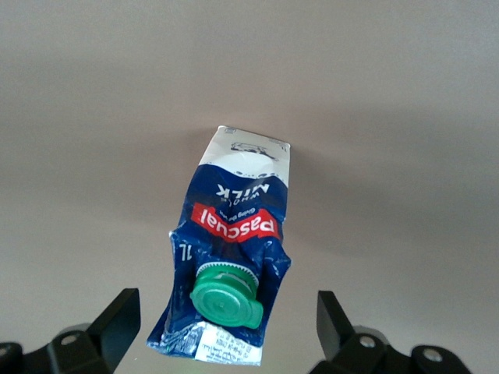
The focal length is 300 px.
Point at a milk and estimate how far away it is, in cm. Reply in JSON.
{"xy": [234, 250], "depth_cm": 15.0}
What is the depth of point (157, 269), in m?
0.396
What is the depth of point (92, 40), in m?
0.277
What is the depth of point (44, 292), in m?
0.433
